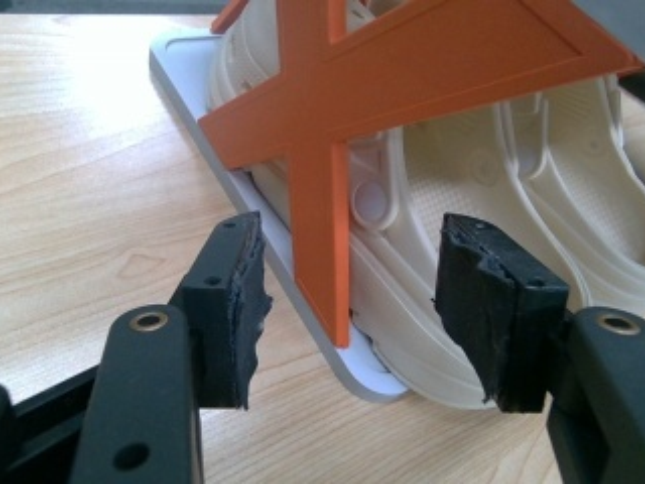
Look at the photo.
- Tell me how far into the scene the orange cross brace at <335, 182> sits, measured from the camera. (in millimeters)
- The orange cross brace at <335, 182> sits about 161 millimeters away.
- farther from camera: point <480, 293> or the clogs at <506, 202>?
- The clogs at <506, 202> is further.
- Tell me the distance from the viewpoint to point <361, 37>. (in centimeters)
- Maybe 13.0 centimeters.
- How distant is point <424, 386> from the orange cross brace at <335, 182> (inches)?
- About 3.7 inches, straight-line.
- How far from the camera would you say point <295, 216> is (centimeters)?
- 18.7 centimeters.
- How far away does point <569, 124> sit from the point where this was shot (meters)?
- Approximately 0.270 meters.
